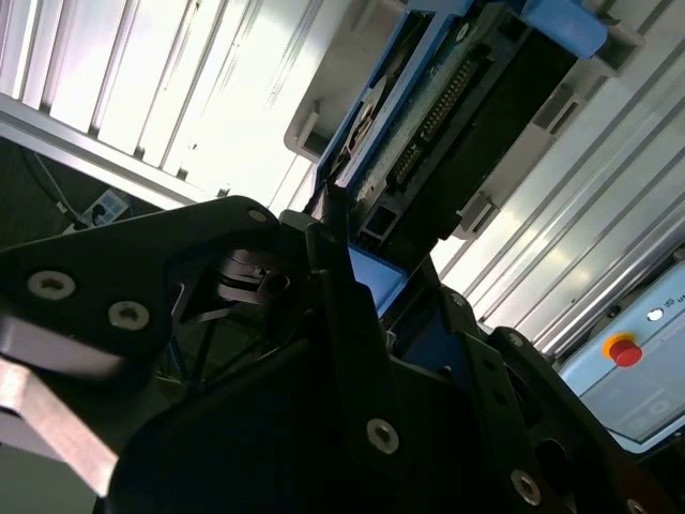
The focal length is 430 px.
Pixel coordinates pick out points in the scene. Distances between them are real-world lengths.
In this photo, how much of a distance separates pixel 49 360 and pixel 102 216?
1.394 m

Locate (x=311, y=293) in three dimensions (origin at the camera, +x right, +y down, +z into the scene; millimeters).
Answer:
(-6, 9, 94)

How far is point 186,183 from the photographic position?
1.288ft

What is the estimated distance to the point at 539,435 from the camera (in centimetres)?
9.4

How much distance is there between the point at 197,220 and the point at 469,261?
0.395 meters

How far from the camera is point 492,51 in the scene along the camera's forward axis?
0.347 feet

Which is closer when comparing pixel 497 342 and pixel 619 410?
pixel 497 342

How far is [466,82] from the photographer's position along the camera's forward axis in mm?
111

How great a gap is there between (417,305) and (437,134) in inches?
2.01

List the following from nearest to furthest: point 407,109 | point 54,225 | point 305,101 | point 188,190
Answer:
point 407,109 < point 305,101 < point 188,190 < point 54,225

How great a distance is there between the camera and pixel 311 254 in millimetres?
106

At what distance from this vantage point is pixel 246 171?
391mm

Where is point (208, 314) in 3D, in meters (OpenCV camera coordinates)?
(-0.032, 0.015, 0.104)

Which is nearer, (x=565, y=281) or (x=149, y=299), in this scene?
(x=149, y=299)

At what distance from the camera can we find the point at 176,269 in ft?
0.276

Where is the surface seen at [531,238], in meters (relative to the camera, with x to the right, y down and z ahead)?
(0.199, -0.017, 0.440)

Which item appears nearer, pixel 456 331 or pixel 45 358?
pixel 45 358

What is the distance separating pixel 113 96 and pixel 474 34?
0.339 m

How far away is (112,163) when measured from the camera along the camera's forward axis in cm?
38.2

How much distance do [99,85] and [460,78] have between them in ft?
1.125

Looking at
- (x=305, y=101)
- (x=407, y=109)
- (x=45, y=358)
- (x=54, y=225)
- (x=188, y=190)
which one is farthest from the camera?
(x=54, y=225)

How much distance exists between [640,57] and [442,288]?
0.364 meters

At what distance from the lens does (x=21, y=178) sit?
1.211 m
